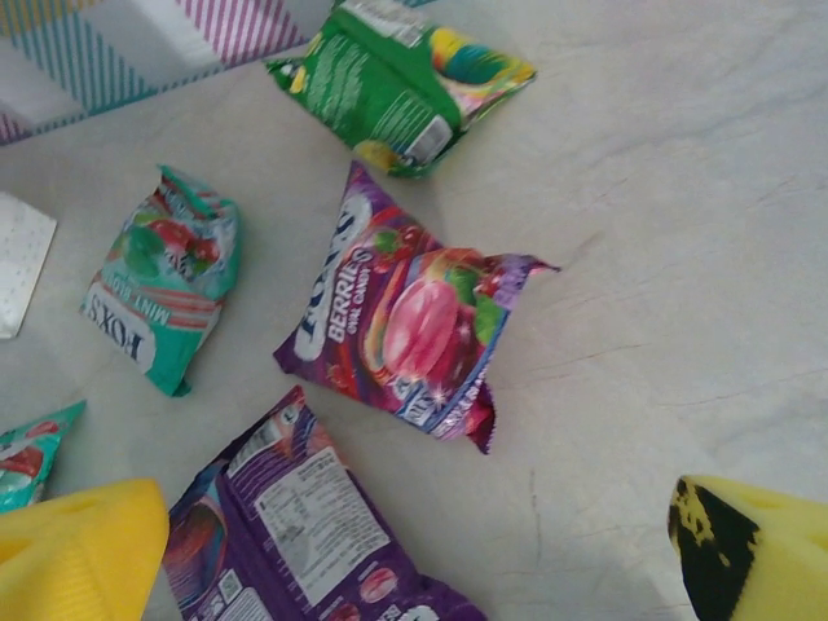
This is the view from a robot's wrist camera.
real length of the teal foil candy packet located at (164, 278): 14cm.
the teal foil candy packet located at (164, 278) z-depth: 33cm.
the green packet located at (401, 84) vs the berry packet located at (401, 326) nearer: The berry packet.
